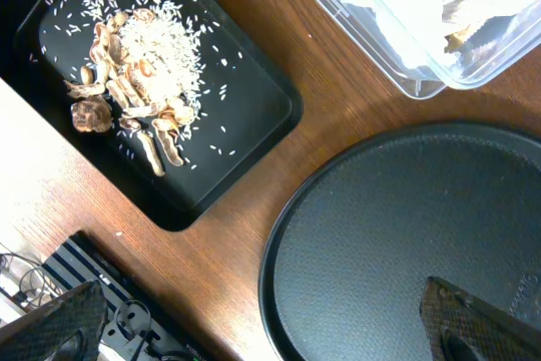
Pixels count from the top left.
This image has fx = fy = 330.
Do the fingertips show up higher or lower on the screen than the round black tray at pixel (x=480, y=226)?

lower

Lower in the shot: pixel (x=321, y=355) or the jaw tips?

pixel (x=321, y=355)

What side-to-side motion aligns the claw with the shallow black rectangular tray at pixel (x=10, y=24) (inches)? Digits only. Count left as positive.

9.9

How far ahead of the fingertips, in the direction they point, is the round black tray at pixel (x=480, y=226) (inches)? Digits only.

8.3

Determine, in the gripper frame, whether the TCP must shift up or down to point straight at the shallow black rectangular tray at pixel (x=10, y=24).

up

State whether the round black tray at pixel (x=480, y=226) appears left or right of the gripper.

right

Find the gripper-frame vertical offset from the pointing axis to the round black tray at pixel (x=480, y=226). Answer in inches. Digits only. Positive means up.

-4.6

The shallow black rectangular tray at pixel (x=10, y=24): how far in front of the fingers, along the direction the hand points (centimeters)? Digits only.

27.9

